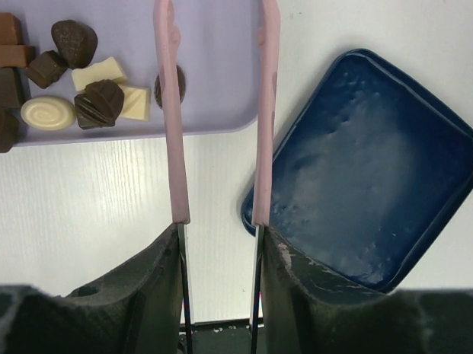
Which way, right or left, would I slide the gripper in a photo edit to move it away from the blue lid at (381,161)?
Left.
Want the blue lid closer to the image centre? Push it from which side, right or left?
Right.
